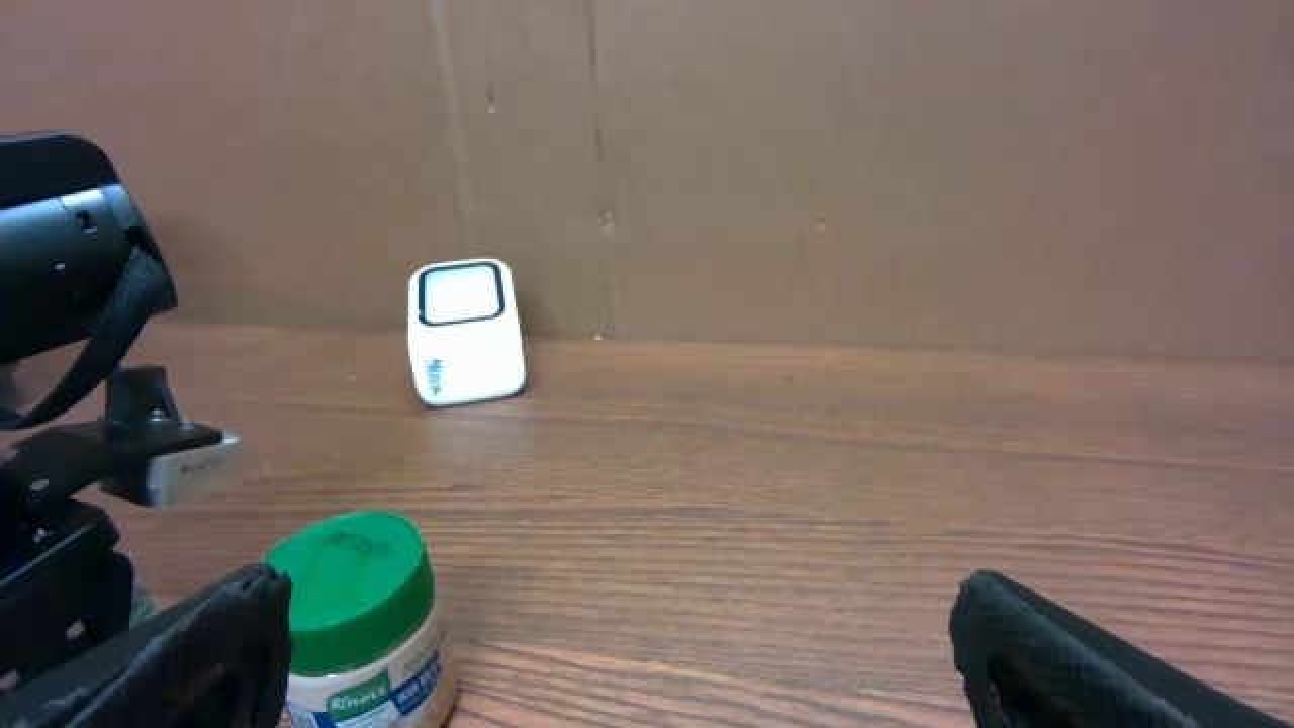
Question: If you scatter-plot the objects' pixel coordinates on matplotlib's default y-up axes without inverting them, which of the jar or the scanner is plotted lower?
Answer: the scanner

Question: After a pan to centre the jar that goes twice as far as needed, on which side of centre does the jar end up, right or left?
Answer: right

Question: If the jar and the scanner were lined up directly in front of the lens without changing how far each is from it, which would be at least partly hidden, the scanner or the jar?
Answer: the scanner

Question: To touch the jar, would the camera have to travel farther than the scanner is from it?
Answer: no

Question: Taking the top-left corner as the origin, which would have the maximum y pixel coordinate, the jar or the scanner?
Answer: the jar

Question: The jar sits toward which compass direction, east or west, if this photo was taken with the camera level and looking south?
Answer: east

